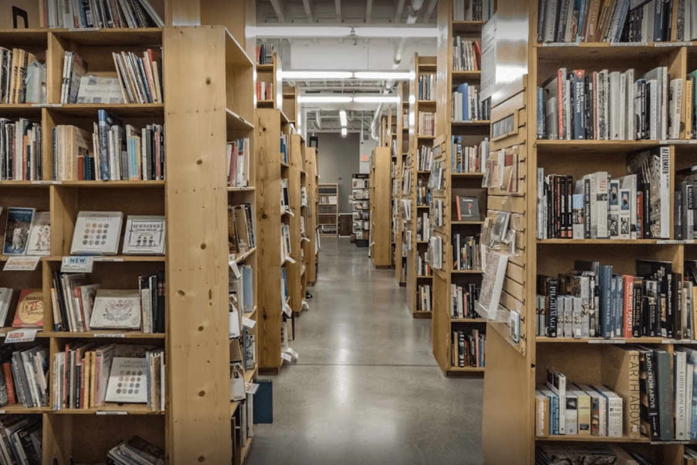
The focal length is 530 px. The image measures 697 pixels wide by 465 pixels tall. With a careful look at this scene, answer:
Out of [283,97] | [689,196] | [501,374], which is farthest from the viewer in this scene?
[283,97]

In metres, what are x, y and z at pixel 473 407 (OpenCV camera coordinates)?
(0.98, 1.37, 4.14)

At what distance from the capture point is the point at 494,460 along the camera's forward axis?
299 centimetres

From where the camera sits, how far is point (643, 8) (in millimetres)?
2473

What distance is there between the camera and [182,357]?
2725mm

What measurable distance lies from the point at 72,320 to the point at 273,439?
4.97ft

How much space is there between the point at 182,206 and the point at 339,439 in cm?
191

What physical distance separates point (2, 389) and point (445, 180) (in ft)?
11.6

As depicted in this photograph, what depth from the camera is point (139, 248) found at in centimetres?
284

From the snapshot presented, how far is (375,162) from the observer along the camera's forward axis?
11.5 m

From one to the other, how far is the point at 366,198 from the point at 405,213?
9.39m

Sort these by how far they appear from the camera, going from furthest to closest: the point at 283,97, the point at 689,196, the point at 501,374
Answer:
the point at 283,97 → the point at 501,374 → the point at 689,196

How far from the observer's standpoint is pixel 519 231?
2.57 meters

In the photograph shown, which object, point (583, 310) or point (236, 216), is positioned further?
point (236, 216)

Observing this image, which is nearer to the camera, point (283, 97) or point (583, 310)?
point (583, 310)

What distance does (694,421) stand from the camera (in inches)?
96.8

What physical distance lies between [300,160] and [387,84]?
6.10 metres

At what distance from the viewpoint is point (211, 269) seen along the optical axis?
8.89 ft

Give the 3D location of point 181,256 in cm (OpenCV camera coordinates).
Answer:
(-85, 12, 271)

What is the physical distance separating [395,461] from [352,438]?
0.42 metres

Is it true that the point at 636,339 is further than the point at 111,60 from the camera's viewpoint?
No

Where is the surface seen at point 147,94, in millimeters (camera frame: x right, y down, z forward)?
(-1064, -729, 2799)

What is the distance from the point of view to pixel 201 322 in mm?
2727
